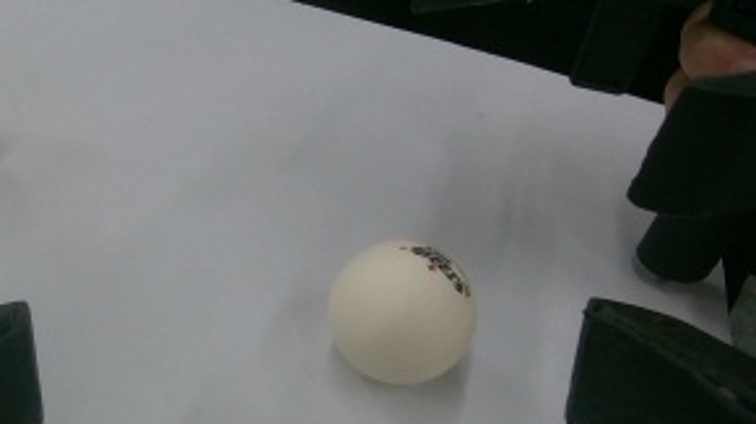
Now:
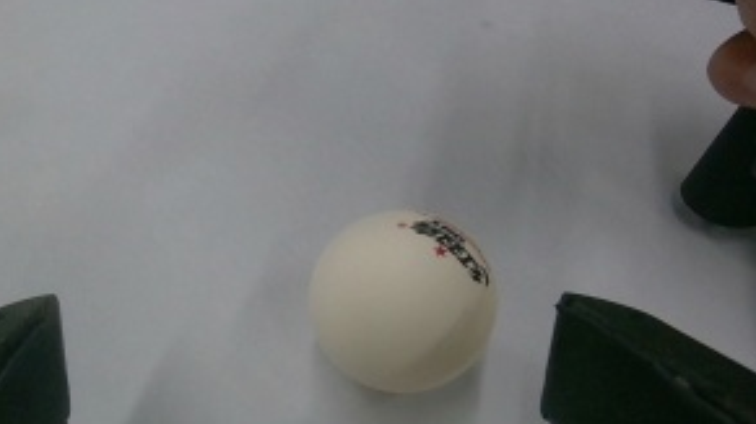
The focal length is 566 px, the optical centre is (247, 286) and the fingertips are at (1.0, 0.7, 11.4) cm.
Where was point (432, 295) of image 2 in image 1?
[425, 302]
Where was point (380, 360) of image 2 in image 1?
[384, 356]
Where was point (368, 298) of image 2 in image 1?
[376, 301]
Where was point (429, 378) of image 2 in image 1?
[423, 372]
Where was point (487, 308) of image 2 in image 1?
[467, 314]
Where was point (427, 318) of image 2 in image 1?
[421, 318]
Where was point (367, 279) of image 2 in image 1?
[375, 287]
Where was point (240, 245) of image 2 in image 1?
[271, 273]
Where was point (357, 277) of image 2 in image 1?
[367, 285]
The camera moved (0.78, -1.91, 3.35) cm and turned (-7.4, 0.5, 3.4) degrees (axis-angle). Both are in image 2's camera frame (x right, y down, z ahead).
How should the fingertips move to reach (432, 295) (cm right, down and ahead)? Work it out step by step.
Match in image 1: (425, 302)
Lens distortion: small
Corrected for the turn = (425, 302) rotated by (7.4, -0.5, -3.4) degrees = (419, 218)
Parallax in y = 218 - 295 = -77 px
Pixels from centre = 218 - 286 = -68 px
Depth = (focal length * move down - pixels from centre * move ahead) / parallax = (566 * (-1.91) - (-68) * 3.35) / (-77) = (-1081.06 - (-227.8)) / (-77) = -853.26 / (-77) = 11.1 cm
Right of the camera = (x - centre x) * depth / focal length = (432 - 247) * 11.1 / 566 = 3.6 cm
Down from the camera = (y - centre y) * depth / focal length = (295 - 286) * 11.1 / 566 = 0.2 cm
From the fingertips = (right, down, depth) - fingertips = (3.6, 0.2, 11.1) - (1.0, 0.7, 11.4) = (2.6, -0.5, -0.3) cm
Is that point where the fingertips would close? maybe
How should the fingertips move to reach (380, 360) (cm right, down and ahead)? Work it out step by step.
Match in image 1: (384, 356)
Lens distortion: small
Corrected for the turn = (384, 356) rotated by (7.4, -0.5, -3.4) degrees = (380, 275)
Parallax in y = 275 - 360 = -85 px
Pixels from centre = 275 - 286 = -11 px
Depth = (focal length * move down - pixels from centre * move ahead) / parallax = (566 * (-1.91) - (-11) * 3.35) / (-85) = (-1081.06 - (-36.85)) / (-85) = -1044.21 / (-85) = 12.3 cm
Right of the camera = (x - centre x) * depth / focal length = (380 - 247) * 12.3 / 566 = 2.9 cm
Down from the camera = (y - centre y) * depth / focal length = (360 - 286) * 12.3 / 566 = 1.6 cm
From the fingertips = (right, down, depth) - fingertips = (2.9, 1.6, 12.3) - (1.0, 0.7, 11.4) = (1.9, 0.9, 0.9) cm
Is that point where the fingertips would close? maybe
